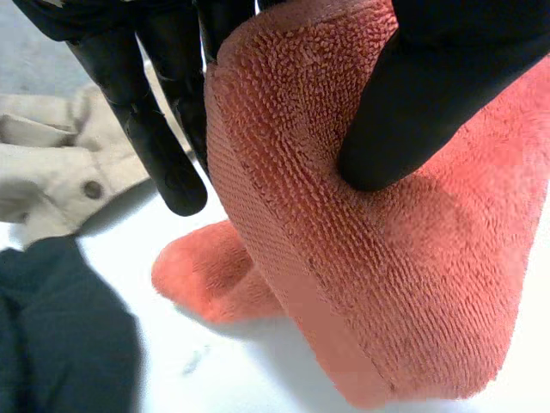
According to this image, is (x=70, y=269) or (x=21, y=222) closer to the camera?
(x=70, y=269)

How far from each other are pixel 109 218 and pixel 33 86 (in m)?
0.377

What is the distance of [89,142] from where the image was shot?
1.268 ft

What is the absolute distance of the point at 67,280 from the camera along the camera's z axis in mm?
299

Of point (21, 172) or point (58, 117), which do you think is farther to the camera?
point (58, 117)

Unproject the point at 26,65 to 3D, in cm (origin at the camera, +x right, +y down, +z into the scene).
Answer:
(-41.5, -23.9, 55.6)

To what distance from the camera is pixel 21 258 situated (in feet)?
1.131

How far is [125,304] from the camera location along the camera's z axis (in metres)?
0.283

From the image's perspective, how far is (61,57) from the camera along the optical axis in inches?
22.94

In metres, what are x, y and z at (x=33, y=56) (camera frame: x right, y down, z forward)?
(-0.404, -0.256, 0.559)

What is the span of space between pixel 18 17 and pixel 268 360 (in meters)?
0.649

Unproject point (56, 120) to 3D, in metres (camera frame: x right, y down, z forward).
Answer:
(-0.264, -0.107, 0.403)

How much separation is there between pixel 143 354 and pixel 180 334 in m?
0.031

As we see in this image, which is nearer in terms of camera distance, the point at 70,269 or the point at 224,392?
the point at 224,392

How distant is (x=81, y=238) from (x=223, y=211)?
0.622 feet

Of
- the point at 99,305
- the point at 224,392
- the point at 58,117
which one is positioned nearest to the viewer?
the point at 224,392

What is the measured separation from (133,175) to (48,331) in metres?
0.151

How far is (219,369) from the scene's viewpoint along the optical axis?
0.229 metres

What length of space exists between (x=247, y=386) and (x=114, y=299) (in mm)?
141

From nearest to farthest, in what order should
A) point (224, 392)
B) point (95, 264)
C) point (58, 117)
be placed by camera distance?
1. point (224, 392)
2. point (95, 264)
3. point (58, 117)

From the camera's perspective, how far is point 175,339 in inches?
9.95

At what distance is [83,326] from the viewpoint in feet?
0.872

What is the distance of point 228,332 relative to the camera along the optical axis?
244 millimetres
